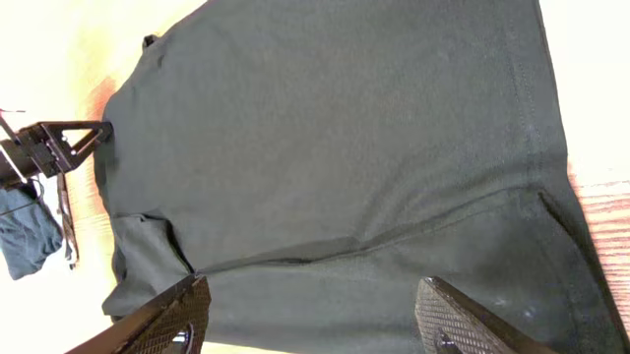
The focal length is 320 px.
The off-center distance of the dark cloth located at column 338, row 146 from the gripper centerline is 20 mm to the right.
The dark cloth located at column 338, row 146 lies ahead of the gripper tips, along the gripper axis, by 182 mm.
